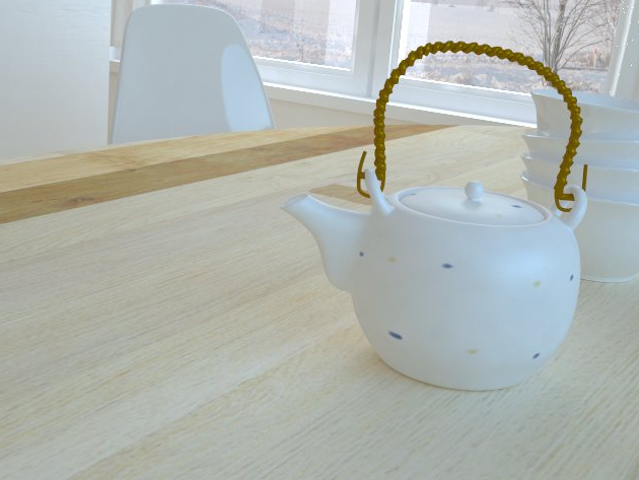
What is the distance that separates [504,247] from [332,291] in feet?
0.73

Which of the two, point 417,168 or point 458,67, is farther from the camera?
point 458,67

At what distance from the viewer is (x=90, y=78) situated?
2684 millimetres

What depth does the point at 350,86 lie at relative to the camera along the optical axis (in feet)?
11.6

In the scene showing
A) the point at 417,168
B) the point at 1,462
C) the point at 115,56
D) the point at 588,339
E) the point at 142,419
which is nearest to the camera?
the point at 1,462

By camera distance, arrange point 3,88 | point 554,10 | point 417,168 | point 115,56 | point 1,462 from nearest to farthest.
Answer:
point 1,462 < point 417,168 < point 3,88 < point 554,10 < point 115,56

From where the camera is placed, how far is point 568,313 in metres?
0.56

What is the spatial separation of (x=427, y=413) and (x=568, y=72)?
278 cm

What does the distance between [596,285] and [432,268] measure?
12.8 inches

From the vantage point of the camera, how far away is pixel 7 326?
1.97 feet

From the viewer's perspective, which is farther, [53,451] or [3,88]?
[3,88]

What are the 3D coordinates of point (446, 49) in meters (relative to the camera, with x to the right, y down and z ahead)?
(0.08, -0.12, 0.55)

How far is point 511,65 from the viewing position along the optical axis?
321 centimetres

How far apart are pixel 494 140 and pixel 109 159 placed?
0.71 meters

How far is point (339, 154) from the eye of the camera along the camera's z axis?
1299 mm

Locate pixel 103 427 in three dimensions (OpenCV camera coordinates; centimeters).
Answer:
(-12, 10, 48)

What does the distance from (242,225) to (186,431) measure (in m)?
0.42

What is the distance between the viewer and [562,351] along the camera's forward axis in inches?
25.3

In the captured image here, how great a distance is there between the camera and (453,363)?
542mm

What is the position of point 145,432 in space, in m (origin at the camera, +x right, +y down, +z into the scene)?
(-0.09, 0.10, 0.48)

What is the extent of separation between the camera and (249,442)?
1.58 feet

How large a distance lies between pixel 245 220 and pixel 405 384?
1.24 feet

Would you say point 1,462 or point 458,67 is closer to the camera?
point 1,462
